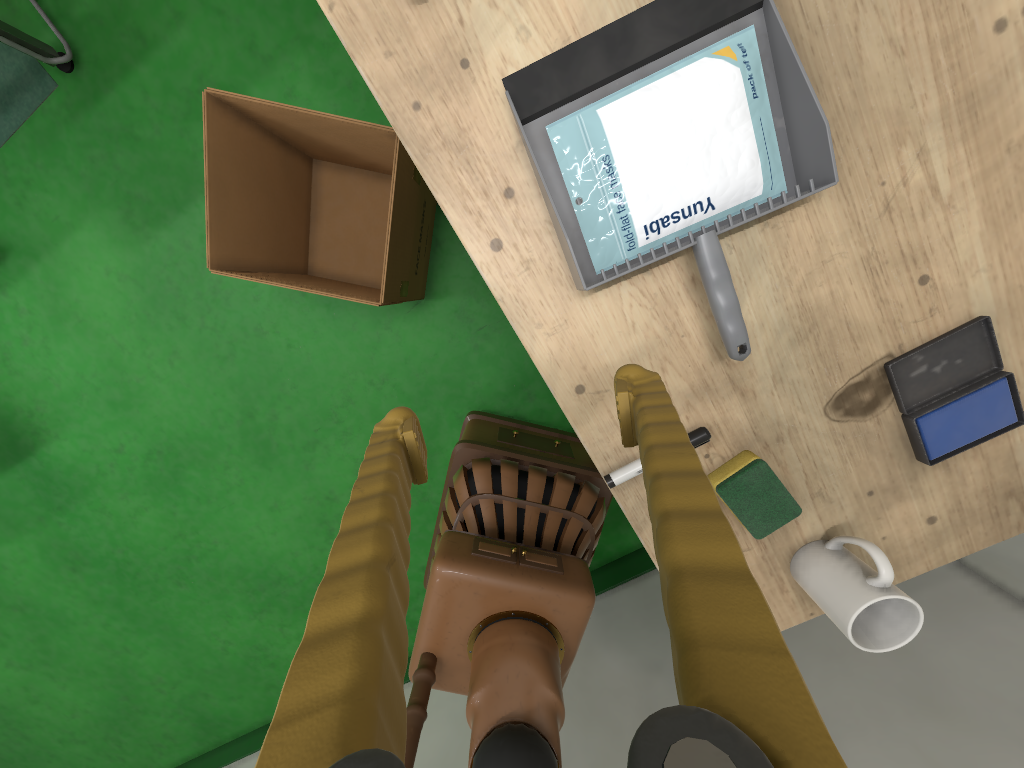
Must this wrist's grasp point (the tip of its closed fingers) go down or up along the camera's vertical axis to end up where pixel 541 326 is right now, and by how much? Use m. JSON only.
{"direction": "up", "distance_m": 0.086}

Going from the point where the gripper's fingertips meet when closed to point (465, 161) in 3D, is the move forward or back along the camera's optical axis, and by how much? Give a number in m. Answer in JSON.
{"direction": "forward", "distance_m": 0.136}

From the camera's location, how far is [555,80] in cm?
34.5

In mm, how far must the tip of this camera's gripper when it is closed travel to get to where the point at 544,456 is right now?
928

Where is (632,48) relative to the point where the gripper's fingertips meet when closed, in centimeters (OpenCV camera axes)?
(10.9, -33.6, 10.4)

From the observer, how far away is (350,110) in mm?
1136

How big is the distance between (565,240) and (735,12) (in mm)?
252

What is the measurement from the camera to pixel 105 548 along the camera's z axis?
5.212 feet

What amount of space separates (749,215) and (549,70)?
0.800 ft

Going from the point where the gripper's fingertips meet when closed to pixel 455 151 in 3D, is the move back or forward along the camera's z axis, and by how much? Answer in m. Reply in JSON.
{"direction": "forward", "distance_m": 0.133}

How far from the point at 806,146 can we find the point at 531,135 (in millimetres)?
261

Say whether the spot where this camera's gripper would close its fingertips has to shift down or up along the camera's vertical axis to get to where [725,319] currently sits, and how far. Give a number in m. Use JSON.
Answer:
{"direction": "up", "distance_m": 0.083}

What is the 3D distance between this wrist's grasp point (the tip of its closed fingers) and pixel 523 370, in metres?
1.118

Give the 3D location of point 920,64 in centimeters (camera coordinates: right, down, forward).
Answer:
(38.8, -30.4, 34.1)

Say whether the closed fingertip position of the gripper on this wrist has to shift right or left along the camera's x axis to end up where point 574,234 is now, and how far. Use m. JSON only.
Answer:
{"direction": "right", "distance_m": 0.063}

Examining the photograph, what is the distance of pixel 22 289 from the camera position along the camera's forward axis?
1.299 m

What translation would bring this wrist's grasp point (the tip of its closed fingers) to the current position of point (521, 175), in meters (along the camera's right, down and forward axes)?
(0.006, -0.236, 0.138)

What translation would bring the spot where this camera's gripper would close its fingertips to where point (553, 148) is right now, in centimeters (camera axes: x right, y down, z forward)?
(3.6, -25.0, 11.6)

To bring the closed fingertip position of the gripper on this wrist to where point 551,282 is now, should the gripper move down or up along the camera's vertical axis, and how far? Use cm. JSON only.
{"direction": "up", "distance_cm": 13.3}

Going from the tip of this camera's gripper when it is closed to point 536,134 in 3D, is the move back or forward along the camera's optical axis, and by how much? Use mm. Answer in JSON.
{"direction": "forward", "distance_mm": 125}
